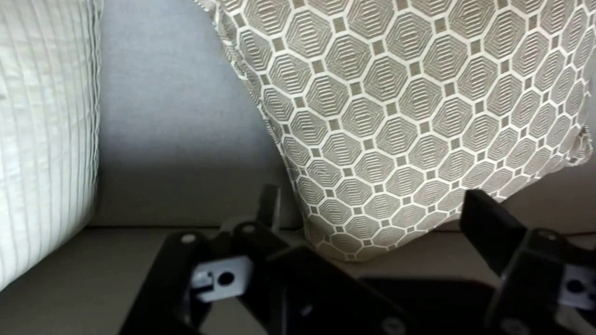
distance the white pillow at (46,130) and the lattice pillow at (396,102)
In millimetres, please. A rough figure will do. 361 millimetres
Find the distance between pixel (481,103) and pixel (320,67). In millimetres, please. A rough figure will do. 183 millimetres
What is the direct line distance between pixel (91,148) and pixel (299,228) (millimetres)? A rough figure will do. 336 millimetres
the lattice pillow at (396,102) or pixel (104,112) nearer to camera The lattice pillow at (396,102)
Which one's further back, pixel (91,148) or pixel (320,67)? Pixel (91,148)
